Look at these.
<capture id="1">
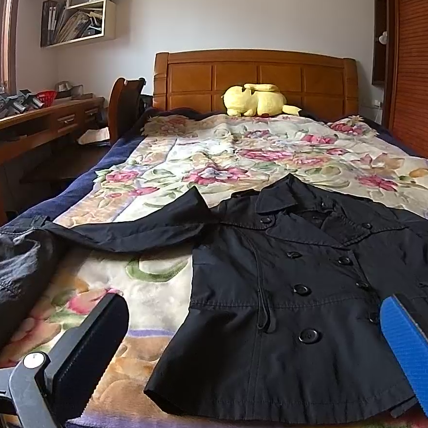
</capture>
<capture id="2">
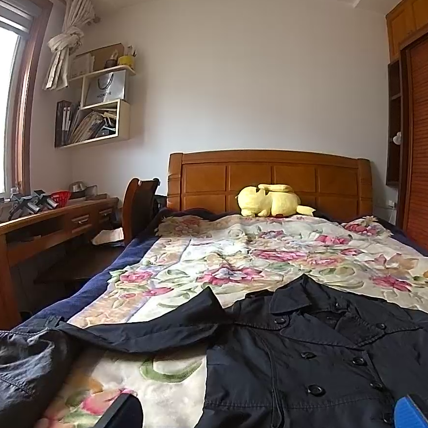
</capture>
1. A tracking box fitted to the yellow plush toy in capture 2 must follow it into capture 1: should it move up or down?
up
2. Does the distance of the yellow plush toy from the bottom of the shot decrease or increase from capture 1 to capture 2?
decrease
